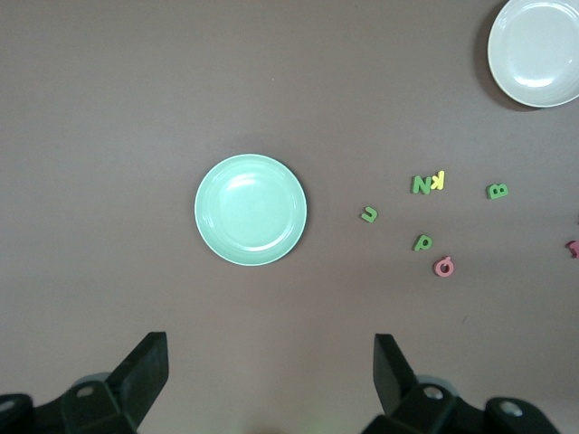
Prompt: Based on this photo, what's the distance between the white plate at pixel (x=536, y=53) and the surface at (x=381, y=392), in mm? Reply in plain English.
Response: The segment joining the white plate at pixel (x=536, y=53) and the surface at (x=381, y=392) has a length of 699 mm.

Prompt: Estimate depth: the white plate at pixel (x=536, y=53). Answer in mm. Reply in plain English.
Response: Looking through the camera, the white plate at pixel (x=536, y=53) is about 597 mm away.

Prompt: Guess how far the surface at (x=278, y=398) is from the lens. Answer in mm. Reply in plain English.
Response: The surface at (x=278, y=398) is at a depth of 691 mm.

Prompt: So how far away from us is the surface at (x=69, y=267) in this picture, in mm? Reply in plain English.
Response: The camera sees the surface at (x=69, y=267) at a depth of 665 mm.

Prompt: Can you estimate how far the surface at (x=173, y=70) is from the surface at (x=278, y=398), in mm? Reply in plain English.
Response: The distance of the surface at (x=278, y=398) from the surface at (x=173, y=70) is about 648 mm.

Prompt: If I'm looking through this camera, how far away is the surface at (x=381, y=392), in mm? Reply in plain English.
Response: The surface at (x=381, y=392) appears at a camera distance of 134 mm.

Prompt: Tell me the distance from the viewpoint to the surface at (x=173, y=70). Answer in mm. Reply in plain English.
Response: From the lens, the surface at (x=173, y=70) is about 617 mm away.

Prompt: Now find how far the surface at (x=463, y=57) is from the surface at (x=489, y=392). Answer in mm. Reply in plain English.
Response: Measured in 3D, the distance from the surface at (x=489, y=392) to the surface at (x=463, y=57) is 634 mm.

